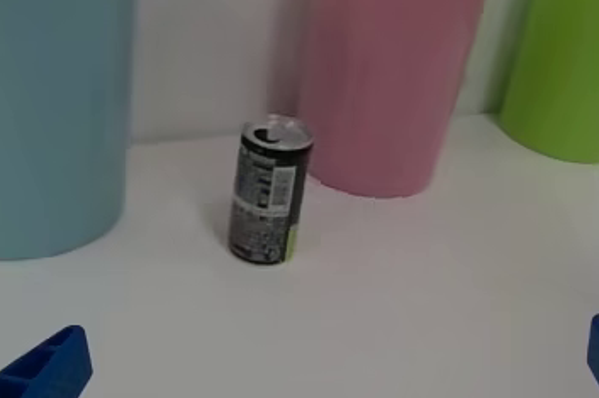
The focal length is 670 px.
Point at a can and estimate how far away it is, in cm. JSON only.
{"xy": [268, 192], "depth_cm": 47.2}
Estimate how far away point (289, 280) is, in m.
0.489
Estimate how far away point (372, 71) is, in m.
0.569
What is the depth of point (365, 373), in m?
0.409
